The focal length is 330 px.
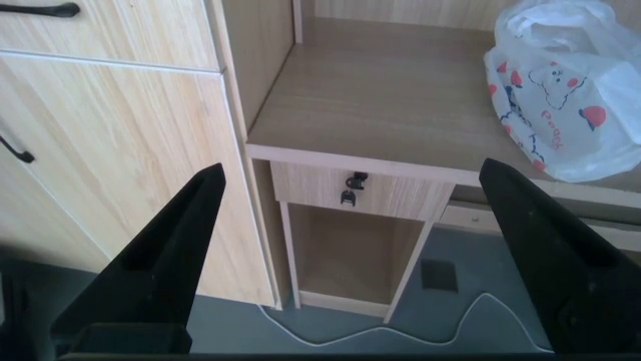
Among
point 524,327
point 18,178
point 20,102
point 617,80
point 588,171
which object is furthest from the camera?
point 524,327

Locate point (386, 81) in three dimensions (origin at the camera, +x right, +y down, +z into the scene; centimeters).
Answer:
(11.8, -19.2, 58.6)

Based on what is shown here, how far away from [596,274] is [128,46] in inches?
18.47

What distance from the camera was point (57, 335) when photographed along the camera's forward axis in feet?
0.22

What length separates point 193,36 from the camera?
369 millimetres

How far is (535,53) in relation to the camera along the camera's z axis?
1.474 feet

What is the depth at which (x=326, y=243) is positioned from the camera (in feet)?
3.31

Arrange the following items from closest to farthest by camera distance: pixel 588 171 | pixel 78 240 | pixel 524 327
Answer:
pixel 588 171 < pixel 78 240 < pixel 524 327

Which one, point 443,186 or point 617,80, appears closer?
point 617,80

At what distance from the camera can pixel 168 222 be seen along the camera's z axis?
98mm

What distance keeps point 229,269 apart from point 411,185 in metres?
0.50

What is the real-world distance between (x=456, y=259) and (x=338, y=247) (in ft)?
1.36

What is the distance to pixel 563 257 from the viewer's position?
8.5 centimetres

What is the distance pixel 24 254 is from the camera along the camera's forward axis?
37.00 inches

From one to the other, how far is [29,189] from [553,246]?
0.87 metres

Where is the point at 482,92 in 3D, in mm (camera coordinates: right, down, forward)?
(281, -168, 569)

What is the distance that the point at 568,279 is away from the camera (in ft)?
0.27

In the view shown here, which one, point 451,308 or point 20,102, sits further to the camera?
point 451,308

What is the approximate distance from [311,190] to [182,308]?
45.2cm

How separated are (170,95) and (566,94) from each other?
50.4 centimetres

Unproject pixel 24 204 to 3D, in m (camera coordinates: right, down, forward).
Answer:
(-0.643, 0.030, 0.714)

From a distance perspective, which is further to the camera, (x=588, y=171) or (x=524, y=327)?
(x=524, y=327)

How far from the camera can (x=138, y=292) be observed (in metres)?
0.08
